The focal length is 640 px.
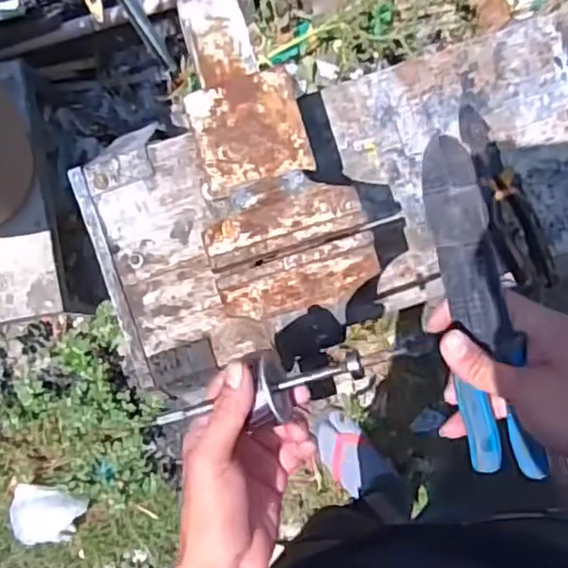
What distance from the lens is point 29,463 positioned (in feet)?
4.49

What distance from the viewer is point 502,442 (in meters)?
0.44

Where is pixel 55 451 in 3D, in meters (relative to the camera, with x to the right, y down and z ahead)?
(-0.511, 0.375, 1.373)

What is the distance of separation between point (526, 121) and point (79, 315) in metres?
0.97

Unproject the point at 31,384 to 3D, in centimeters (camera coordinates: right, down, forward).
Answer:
(-54.6, 21.7, 134.1)

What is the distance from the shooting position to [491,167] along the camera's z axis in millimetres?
778

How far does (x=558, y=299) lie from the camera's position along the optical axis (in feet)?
4.23

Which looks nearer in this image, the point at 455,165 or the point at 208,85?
the point at 455,165

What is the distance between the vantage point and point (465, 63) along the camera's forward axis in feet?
2.65

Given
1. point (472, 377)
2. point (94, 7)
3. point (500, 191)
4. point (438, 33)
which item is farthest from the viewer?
point (438, 33)

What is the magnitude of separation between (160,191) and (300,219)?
25.2 cm

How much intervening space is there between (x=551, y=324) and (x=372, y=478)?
0.98 meters

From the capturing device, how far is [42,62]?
1357 mm

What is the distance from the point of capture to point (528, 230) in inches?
30.34

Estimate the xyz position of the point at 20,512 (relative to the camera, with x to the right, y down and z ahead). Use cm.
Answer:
(-56.7, 49.0, 131.0)

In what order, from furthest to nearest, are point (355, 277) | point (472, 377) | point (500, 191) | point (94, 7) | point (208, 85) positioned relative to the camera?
point (94, 7) → point (500, 191) → point (208, 85) → point (355, 277) → point (472, 377)

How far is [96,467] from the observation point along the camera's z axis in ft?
4.37

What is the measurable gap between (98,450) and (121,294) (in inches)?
27.21

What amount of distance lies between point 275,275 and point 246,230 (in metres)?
0.05

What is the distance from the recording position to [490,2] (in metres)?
1.35

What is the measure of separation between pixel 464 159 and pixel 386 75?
0.43m

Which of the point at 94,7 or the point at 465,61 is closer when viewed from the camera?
the point at 465,61
